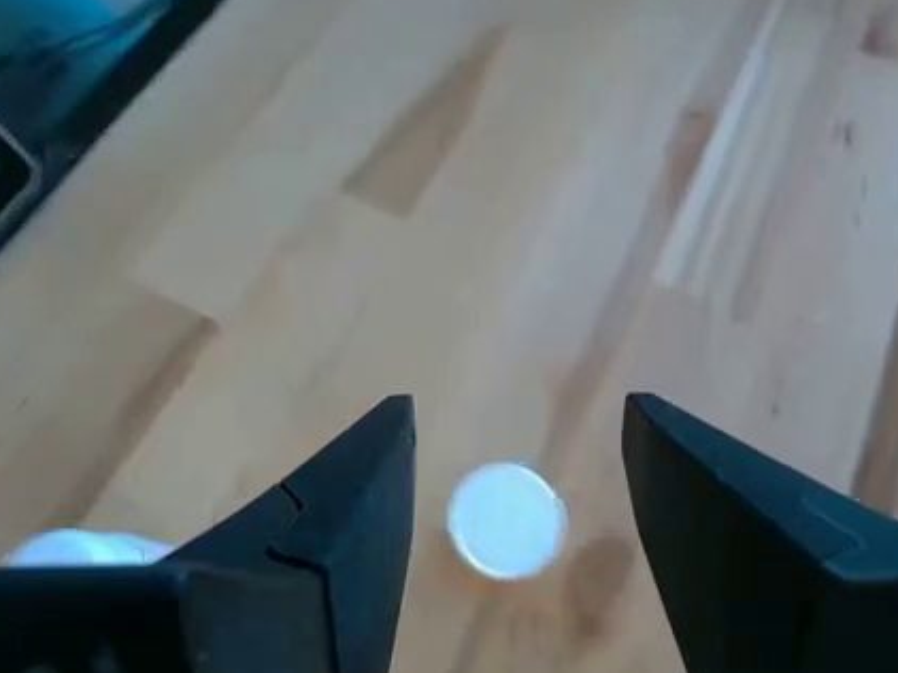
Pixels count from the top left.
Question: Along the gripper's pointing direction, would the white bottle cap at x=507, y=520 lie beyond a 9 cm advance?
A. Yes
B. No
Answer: B

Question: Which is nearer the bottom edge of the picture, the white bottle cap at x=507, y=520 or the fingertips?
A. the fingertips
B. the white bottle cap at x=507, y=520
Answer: B

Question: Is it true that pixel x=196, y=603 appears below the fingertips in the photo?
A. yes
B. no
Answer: A

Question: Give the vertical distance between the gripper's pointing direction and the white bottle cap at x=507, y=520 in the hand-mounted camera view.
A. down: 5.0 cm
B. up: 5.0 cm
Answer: A

